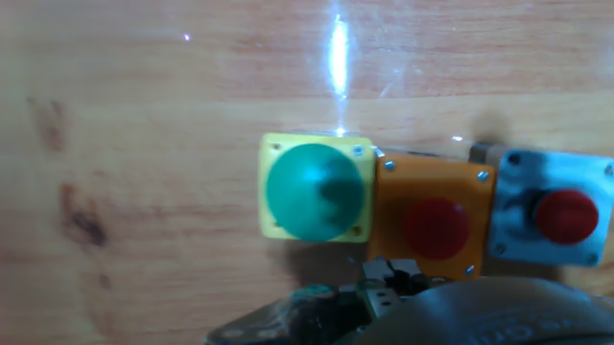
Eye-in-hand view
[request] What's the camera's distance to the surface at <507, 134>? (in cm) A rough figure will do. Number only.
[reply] 33
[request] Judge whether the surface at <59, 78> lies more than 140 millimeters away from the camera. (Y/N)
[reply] Y.
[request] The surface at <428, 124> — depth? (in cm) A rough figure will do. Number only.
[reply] 34
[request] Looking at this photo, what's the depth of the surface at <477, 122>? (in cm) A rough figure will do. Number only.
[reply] 33
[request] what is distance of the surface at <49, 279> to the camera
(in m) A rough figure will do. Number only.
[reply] 0.38
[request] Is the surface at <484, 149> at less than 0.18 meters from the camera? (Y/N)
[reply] N.
